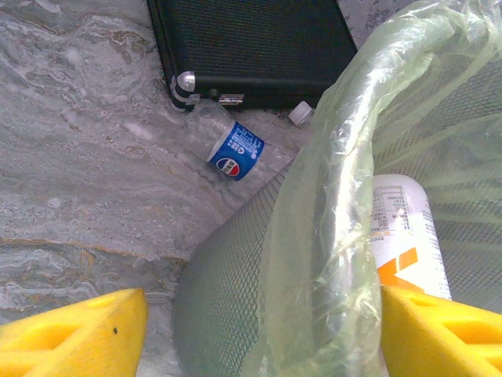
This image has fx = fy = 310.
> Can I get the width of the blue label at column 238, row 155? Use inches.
1.6 in
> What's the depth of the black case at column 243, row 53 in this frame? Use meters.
0.369 m
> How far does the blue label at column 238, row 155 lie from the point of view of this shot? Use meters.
0.333 m
